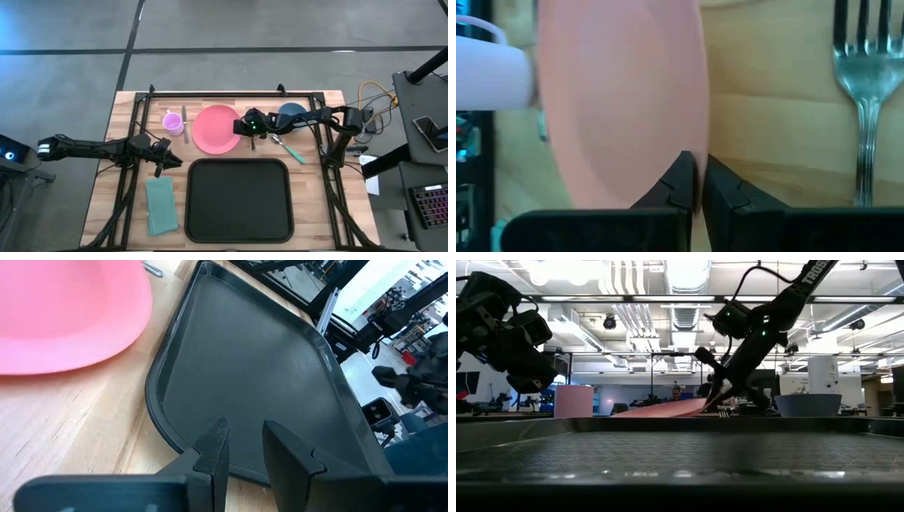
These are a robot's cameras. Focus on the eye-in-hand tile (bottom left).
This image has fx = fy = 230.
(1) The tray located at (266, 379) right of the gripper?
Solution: yep
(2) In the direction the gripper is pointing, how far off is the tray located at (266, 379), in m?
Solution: 0.176 m.
